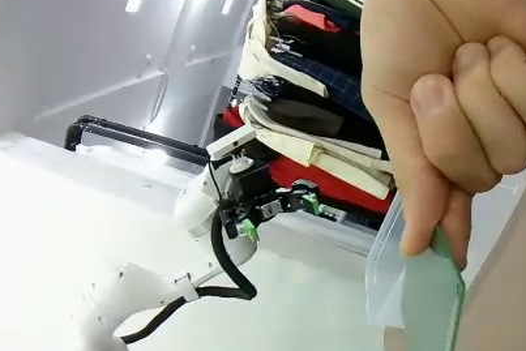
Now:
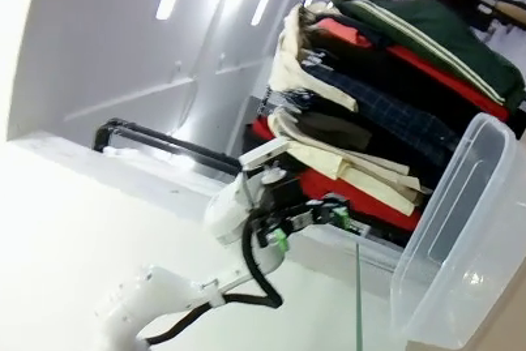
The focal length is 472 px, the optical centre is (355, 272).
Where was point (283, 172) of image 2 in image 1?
[251, 161]
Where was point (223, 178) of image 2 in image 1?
[196, 170]
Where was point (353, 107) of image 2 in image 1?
[323, 93]
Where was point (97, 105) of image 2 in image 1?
[68, 102]
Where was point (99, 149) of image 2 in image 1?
[71, 147]
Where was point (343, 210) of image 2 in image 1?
[312, 197]
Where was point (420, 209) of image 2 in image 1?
[393, 193]
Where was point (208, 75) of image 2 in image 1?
[178, 67]
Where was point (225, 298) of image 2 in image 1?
[198, 291]
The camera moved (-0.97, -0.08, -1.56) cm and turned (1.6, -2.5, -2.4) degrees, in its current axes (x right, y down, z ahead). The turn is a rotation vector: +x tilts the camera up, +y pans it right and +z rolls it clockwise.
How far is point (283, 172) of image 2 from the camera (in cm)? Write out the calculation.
Match in image 1: (251, 161)
Lens distortion: small
With the camera's turn undone = (251, 161) rotated by (-1.6, 2.5, 2.4) degrees = (277, 172)
Parallax in x = 277 - 283 = -6 px, too small to triangulate
Depth by eye ≈ 71.8 cm
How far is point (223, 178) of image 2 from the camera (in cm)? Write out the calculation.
Match in image 1: (196, 170)
Lens distortion: too large to triangulate
Depth by eye ≈ 220.1 cm
